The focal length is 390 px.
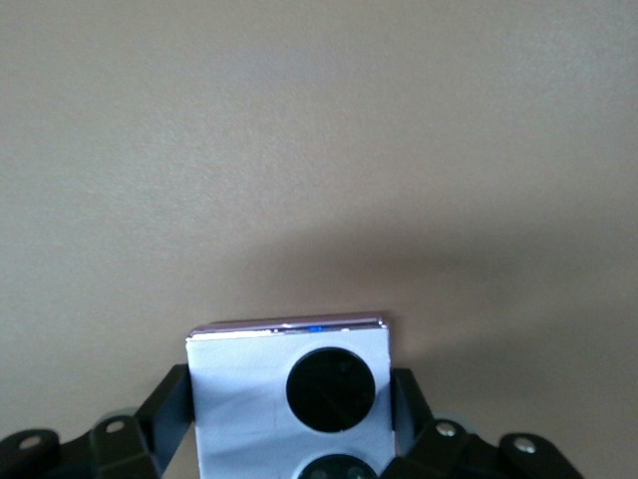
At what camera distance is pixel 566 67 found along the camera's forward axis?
5.87 inches

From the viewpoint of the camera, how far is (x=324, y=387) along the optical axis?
142 millimetres

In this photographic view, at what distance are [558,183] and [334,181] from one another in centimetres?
8.9

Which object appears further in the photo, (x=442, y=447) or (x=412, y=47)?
(x=412, y=47)

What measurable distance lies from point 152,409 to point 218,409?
31mm

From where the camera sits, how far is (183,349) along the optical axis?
0.158m

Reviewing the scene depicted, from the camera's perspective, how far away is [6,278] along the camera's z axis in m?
0.159

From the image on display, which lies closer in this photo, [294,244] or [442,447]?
[442,447]

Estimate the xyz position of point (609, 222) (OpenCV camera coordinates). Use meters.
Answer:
(0.114, -0.008, 0.151)

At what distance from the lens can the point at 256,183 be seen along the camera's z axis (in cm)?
15.4

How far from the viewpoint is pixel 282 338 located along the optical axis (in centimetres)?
14.4

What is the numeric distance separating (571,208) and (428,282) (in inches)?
2.52

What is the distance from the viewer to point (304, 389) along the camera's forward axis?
5.62 inches

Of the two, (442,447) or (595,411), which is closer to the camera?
(442,447)

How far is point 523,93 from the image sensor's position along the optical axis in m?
0.150

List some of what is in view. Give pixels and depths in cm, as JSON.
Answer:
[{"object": "lavender-white phone", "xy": [288, 393], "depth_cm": 14.3}]

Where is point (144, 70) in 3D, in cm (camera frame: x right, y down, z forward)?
(-7.1, -6.8, 15.3)
